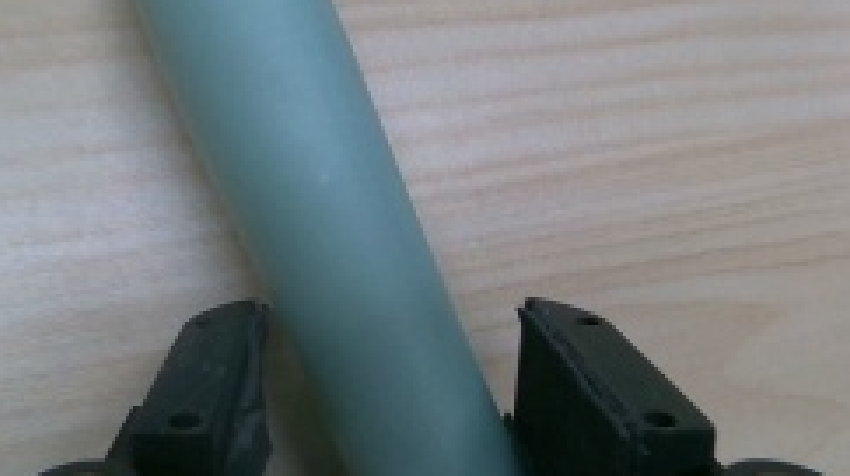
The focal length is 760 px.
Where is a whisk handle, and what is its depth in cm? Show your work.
Pixel: (348, 264)
Endpoints: (260, 271), (411, 206)
Size in the image = √((411 - 260)² + (271 - 206)²) = 164 px
True size ≈ 1.9 cm
Depth = focal length × true size / size in the image = 760 × 1.9 / 164 = 8.8 cm
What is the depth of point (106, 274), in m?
0.110
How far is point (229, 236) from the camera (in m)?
0.115
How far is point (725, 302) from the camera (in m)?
0.135
